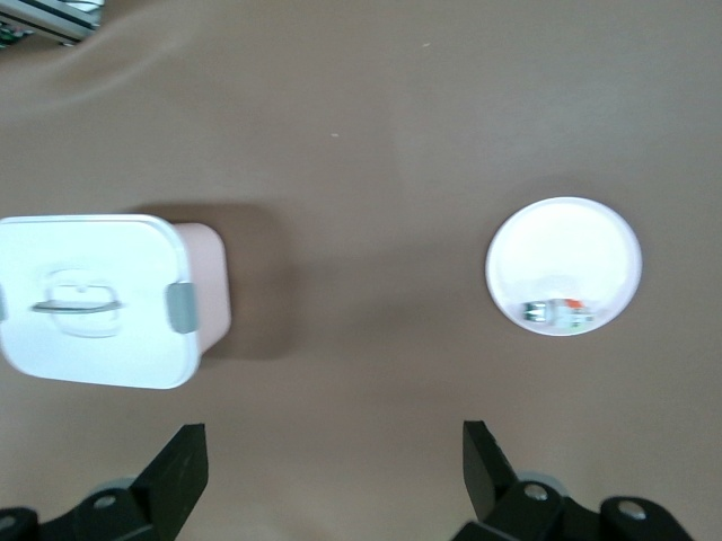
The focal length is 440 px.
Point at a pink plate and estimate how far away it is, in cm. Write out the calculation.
Pixel: (564, 266)
Edge pixels: (485, 267), (641, 267)
Apparent size = 641 - 485 = 156 px
True size ≈ 19.1 cm
Depth = focal length × true size / apparent size = 440 × 19.1 / 156 = 53.9 cm
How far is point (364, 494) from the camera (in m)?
0.725
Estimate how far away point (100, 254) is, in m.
0.568
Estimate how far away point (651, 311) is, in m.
0.564
